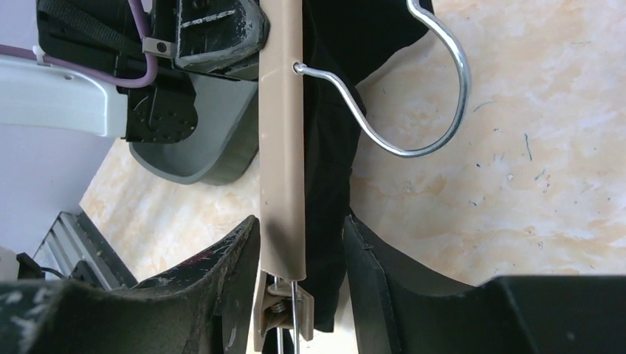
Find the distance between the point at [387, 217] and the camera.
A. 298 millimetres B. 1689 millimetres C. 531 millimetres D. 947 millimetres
A
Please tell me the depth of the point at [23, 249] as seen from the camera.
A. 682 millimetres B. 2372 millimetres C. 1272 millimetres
A
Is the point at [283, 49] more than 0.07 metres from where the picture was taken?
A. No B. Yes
B
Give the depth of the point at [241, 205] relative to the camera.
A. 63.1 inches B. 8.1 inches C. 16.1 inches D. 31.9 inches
C
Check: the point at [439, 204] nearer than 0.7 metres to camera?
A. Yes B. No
A
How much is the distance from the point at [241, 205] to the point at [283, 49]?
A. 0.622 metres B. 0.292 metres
B
